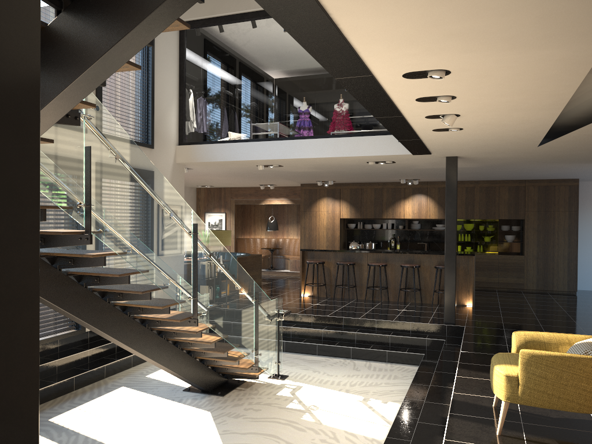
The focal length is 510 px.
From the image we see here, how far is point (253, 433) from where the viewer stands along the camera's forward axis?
17.1 feet

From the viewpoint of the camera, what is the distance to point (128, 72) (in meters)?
8.54

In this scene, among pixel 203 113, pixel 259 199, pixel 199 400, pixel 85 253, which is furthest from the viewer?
pixel 203 113

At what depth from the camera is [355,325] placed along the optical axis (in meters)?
8.66

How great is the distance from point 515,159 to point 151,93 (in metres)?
6.27

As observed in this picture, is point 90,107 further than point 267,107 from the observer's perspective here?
No

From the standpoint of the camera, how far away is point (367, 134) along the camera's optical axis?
27.4 feet

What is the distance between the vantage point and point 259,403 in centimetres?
609

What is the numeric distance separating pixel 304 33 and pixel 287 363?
5.83m

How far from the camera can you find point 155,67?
29.2ft

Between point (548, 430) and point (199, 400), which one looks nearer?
point (548, 430)

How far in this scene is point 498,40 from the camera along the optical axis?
3.04 metres

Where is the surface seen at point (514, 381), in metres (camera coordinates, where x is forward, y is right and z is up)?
(3.84, 1.64, -1.15)

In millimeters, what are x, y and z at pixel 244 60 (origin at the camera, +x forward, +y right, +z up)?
(32538, -3247, 10702)

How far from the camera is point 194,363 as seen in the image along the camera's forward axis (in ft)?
20.0

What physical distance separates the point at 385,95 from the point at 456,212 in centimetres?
440

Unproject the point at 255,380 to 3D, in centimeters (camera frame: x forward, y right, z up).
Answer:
(696, -55, -206)

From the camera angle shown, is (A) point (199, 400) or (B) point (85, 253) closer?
(B) point (85, 253)

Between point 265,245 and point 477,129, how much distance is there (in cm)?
1138

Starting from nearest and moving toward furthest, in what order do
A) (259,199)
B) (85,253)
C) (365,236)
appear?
(85,253), (365,236), (259,199)

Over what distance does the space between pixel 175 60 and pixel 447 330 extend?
6742 mm

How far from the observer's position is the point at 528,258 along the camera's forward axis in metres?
12.3

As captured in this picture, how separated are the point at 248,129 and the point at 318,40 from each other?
29170mm
